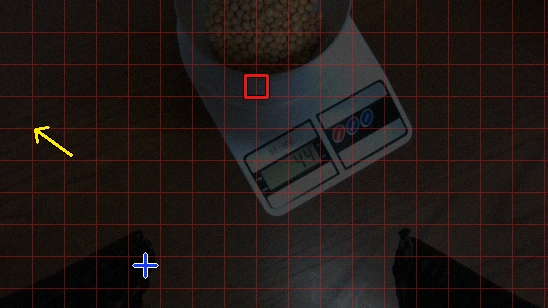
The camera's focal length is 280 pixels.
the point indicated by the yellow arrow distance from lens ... 0.260 m
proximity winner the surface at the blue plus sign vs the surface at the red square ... The surface at the blue plus sign
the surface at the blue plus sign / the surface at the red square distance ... 0.154 m
